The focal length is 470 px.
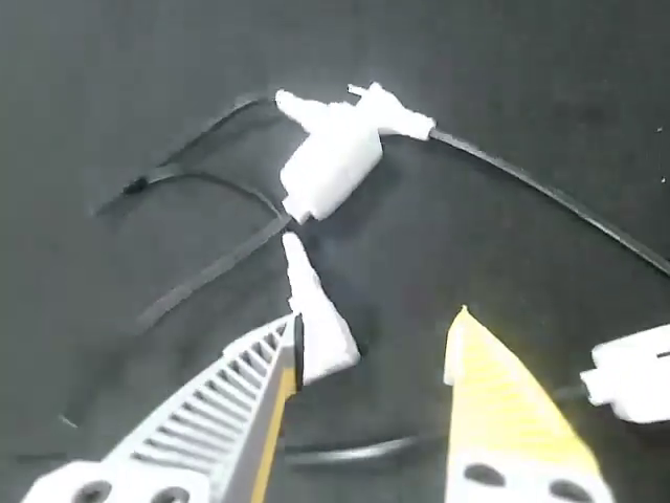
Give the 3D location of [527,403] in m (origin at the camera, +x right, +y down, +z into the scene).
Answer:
(0.038, 0.030, 0.093)

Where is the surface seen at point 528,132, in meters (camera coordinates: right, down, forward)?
(0.093, -0.058, 0.229)

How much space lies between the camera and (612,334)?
191 mm

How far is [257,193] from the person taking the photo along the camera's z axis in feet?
0.845

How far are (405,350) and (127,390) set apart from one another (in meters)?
0.143

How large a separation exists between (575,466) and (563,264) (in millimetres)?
145

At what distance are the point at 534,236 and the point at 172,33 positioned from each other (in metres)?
0.262

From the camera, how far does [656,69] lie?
22.3 cm

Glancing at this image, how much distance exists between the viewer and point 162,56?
0.310m

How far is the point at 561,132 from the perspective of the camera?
0.737 ft

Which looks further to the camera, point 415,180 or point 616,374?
point 415,180

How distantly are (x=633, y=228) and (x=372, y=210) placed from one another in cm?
11.5

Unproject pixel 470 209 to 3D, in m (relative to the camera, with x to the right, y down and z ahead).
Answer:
(0.064, -0.021, 0.224)

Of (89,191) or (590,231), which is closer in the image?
(590,231)

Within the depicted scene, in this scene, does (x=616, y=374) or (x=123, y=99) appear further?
(x=123, y=99)

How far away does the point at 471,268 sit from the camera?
215mm

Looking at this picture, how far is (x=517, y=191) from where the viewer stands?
0.221m

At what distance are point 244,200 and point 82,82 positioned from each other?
6.40 inches

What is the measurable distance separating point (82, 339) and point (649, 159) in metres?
0.295

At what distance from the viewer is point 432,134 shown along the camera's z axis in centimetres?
23.9

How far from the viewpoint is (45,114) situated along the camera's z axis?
0.322 metres
